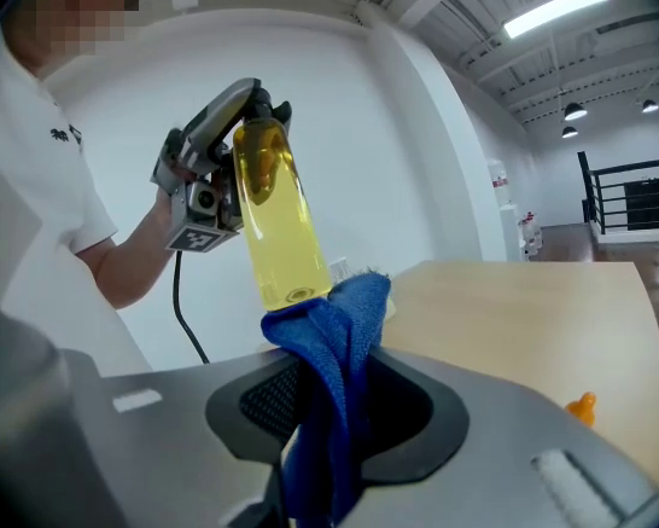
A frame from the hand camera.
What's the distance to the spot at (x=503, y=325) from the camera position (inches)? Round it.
13
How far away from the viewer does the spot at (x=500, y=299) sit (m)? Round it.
0.42
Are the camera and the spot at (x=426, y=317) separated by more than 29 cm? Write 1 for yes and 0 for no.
1
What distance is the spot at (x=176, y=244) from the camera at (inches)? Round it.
6
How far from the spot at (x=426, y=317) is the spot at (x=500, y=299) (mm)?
240
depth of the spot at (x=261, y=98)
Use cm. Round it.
12
